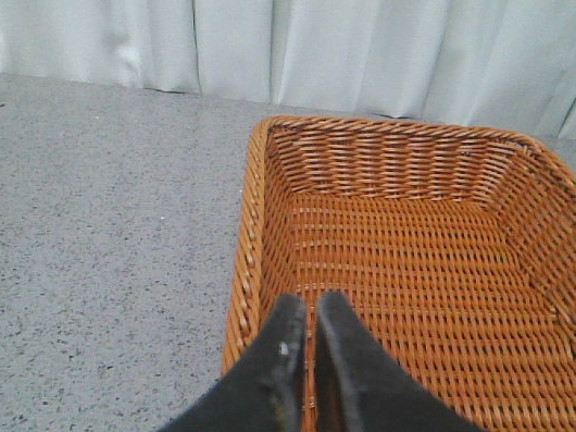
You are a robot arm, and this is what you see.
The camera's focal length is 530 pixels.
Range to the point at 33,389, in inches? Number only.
11.1

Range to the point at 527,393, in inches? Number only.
11.5

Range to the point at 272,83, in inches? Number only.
23.8

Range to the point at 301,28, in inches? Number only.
22.1

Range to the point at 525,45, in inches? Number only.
21.5

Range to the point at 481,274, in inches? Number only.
14.7

